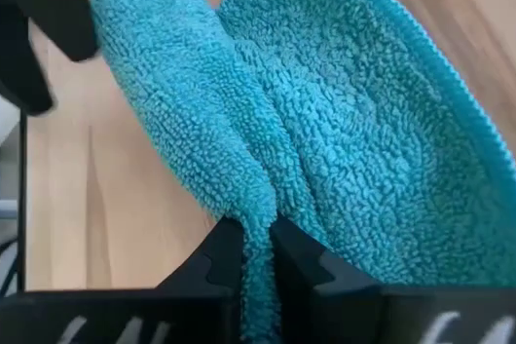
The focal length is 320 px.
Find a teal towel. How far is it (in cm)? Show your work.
Location: (243, 192)
Endpoints: (195, 196), (454, 68)
Apparent span = sqrt((454 - 195)^2 + (196 - 68)^2) = 289 px
Actual span: about 8.2 cm
Depth = focal length * actual span / apparent span = 320 * 8.2 / 289 = 9.1 cm
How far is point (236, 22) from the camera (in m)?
0.122
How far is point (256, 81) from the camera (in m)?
0.114
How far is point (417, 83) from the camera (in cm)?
8.9
